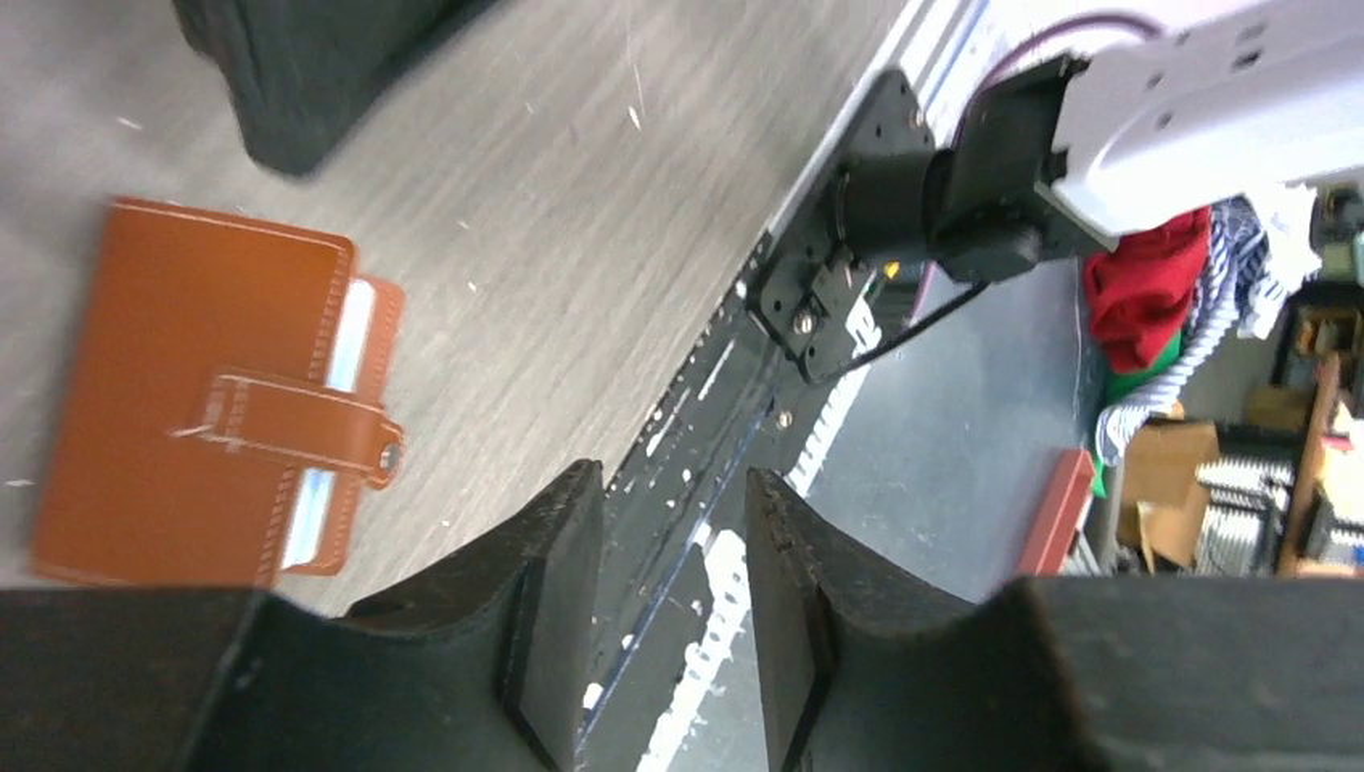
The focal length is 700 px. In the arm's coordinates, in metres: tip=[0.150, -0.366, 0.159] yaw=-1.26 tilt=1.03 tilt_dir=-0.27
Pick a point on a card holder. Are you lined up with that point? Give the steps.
Card holder: pixel (206, 414)
Where the gripper would land if lowered vertically: (409, 417)
Error right in the picture ≈ -0.069 m
Error up in the picture ≈ 0.010 m
Picture right, in the arm's axes = (cos(yaw), sin(yaw)) = (cos(-1.26), sin(-1.26)) = (0.306, -0.952)
Picture up, in the arm's axes = (-sin(yaw), cos(yaw)) = (0.952, 0.306)
Move = error right · picture right + error up · picture up = -0.069 · (0.306, -0.952) + 0.010 · (0.952, 0.306) = (-0.012, 0.069) m
Target = tip + move = (0.150, -0.366) + (-0.012, 0.069) = (0.138, -0.297) m
Length of the move = √((-0.012)² + 0.069²) = 0.070 m
Lined up (within 0.02 m)? 0.070 ≥ 0.02, so no
